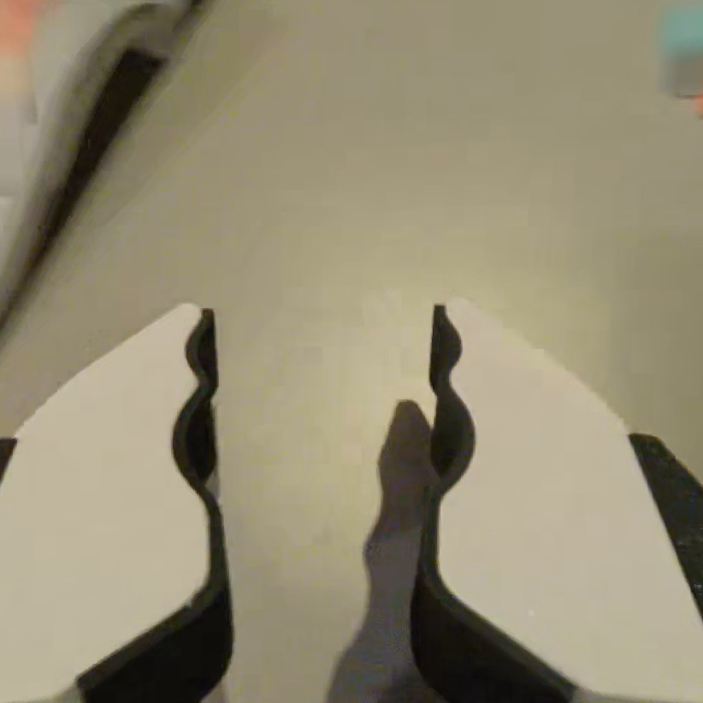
Pixel x=121, y=78 is at a depth of 20.9cm.
Looking at pixel x=694, y=248 and pixel x=57, y=547, what sits nearer the lens is pixel x=57, y=547.
In camera coordinates, pixel x=65, y=519 has a depth of 7.9cm.
Of pixel x=256, y=392 and pixel x=661, y=646, nearest the camera position is pixel x=661, y=646.
Seen from the camera, pixel x=88, y=140 lies at a depth of 20.1cm.
